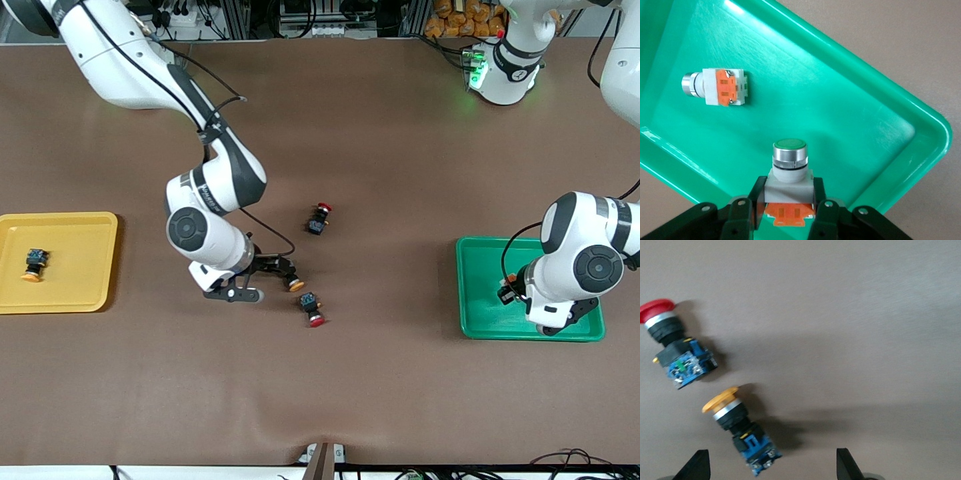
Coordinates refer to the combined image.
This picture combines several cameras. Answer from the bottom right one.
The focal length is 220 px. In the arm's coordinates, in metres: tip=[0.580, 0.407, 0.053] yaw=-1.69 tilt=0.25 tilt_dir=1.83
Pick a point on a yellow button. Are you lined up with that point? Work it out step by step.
Yellow button: at (738, 426)
Where the gripper would land: (788, 422)
Error right in the picture ~ -0.039 m
Error up in the picture ~ 0.007 m
Picture right, in the arm's axes = (cos(yaw), sin(yaw)) = (cos(-1.69), sin(-1.69)) = (-0.119, -0.993)
Picture up, in the arm's axes = (-sin(yaw), cos(yaw)) = (0.993, -0.119)
Move = error right * picture right + error up * picture up = -0.039 * (-0.119, -0.993) + 0.007 * (0.993, -0.119) = (0.012, 0.038) m
Goal = tip + move = (0.580, 0.407) + (0.012, 0.038) = (0.592, 0.445) m
Length of the move = sqrt(0.012**2 + 0.038**2) = 0.040 m
Lined up (within 0.02 m)? 0.040 >= 0.02, so no
